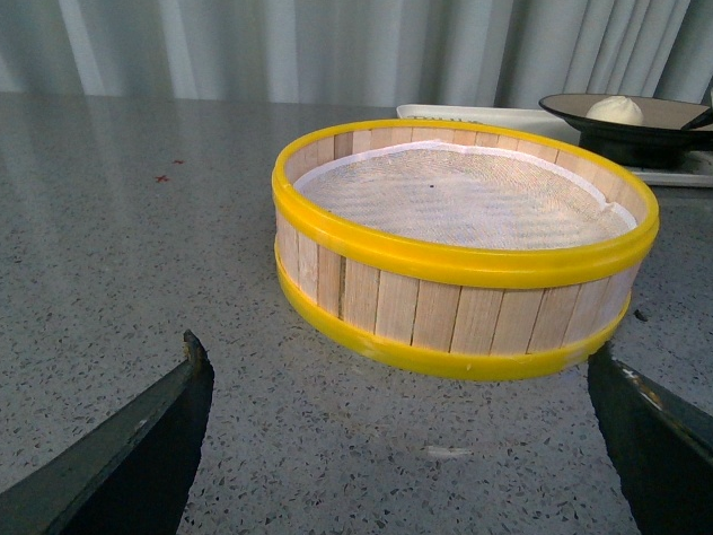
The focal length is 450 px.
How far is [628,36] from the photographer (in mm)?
661

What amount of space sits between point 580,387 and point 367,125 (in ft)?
0.771

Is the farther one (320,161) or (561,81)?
(561,81)

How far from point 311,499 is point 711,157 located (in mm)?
637

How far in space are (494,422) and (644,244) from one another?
107mm

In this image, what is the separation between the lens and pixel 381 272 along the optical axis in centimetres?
19.2

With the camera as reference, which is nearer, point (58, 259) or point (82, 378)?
point (82, 378)

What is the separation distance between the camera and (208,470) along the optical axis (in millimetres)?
162

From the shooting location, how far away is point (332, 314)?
0.725 ft

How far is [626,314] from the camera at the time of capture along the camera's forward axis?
26.1 cm

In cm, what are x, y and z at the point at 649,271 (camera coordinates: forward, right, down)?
(30.6, 20.1, 0.3)

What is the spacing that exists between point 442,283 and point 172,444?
12.8 cm

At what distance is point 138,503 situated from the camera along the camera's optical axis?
71 mm

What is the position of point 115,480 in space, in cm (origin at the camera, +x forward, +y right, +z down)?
(6.5, -3.5, 3.1)

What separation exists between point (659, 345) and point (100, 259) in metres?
0.332

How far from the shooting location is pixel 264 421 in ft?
0.596

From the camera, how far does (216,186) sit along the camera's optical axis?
0.401 m

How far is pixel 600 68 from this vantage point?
686 mm

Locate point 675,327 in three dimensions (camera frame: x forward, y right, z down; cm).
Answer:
(25.0, 17.9, 3.4)

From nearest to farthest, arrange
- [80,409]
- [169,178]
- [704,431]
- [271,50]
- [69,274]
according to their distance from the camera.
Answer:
1. [704,431]
2. [80,409]
3. [69,274]
4. [169,178]
5. [271,50]

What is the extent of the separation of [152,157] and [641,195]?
43.4 centimetres

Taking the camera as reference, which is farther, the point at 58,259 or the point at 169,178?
the point at 169,178

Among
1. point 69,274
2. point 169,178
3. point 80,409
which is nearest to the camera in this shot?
point 80,409
